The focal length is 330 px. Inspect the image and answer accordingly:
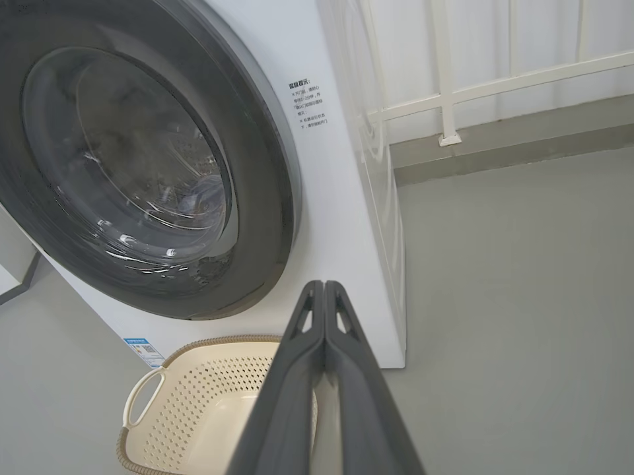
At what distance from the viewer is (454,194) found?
100.5 cm

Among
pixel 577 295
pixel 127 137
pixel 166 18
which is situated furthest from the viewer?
pixel 577 295

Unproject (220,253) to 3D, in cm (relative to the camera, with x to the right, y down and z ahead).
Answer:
(-12.5, 2.1, 42.1)

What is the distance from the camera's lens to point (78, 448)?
0.617 metres

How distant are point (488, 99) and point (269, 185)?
1077mm

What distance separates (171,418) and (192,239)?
320 millimetres

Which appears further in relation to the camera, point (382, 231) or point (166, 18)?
point (382, 231)

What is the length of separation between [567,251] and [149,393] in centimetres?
94.0

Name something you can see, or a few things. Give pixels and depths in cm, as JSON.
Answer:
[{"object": "railing", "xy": [493, 87], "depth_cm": 100.0}]

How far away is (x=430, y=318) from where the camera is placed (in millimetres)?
635

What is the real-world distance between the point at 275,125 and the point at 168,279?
0.296m

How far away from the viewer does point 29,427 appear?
708 mm

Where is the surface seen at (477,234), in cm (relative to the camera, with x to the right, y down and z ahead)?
(39.6, -0.7, 80.7)

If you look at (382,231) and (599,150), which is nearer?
(382,231)

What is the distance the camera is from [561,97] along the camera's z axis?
1056 mm

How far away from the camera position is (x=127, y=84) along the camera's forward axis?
14.90 inches

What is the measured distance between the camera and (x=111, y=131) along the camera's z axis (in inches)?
17.11

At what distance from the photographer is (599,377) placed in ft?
1.481
